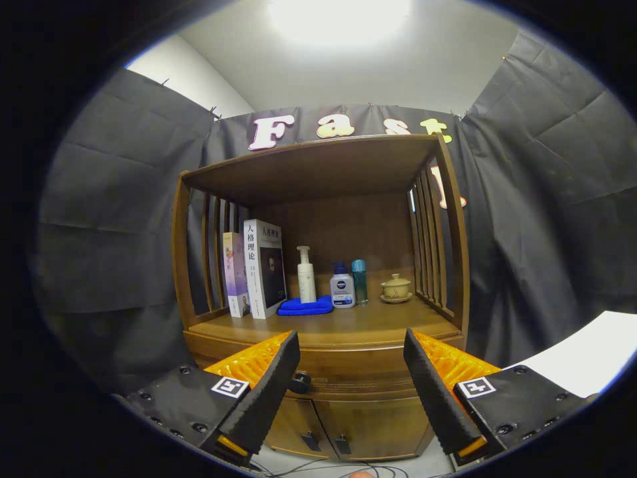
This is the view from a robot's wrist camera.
**From where this photo was taken, how far away is the small blue-capped bottle at 342,287? Give it in millimeters.**
538

**From where this photo was taken, how far away is the lidded cup at 396,288? Give it in millimeters.**
511

**From where this photo was taken, how far away is the blue cloth at 305,307? Give it in millimeters.**
507

**From where this photo was taken, how far away is the white pump bottle at 306,275? Give it in millimeters.**
578

**From where this photo was taken, how far away is the countertop at 352,325? Give it in millimeters.**
392

**From where this photo was taken, how far away is the spot at 352,139? Give it in millimeters.**
349

**Could you check which is nearer to the camera, the spot at 258,155 or the brown wooden cabinet at 324,372?**
brown wooden cabinet at 324,372

